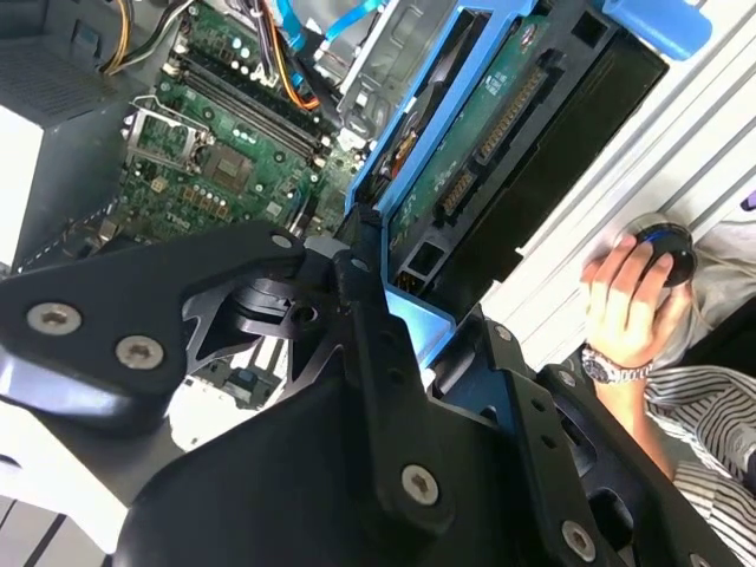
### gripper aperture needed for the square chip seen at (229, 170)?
~41 millimetres

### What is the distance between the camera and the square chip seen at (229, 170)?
~461 millimetres

